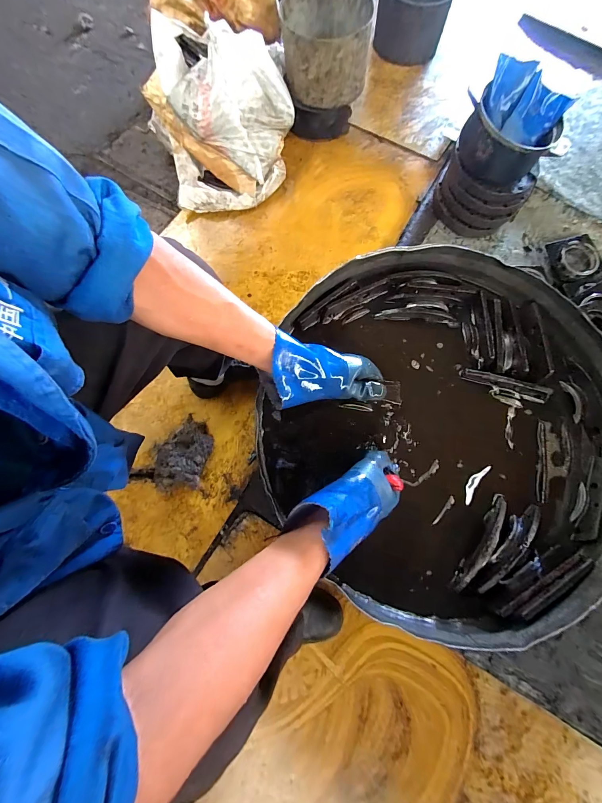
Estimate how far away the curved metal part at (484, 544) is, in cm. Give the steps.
Edge pixels: (506, 501), (458, 592)
Real size ≈ 15.1 cm
Apparent size = √((506 - 458)² + (592 - 501)²) = 103 px
Focal length ≈ 310 px
Depth = focal length × real size / apparent size = 310 × 15.1 / 103 = 45.4 cm
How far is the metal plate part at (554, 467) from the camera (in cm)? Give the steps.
Edge pixels: (546, 421), (544, 503)
Real size ≈ 13.3 cm
Apparent size = √((546 - 544)² + (503 - 421)²) = 82 px
Depth = focal length × real size / apparent size = 310 × 13.3 / 82 = 50.3 cm
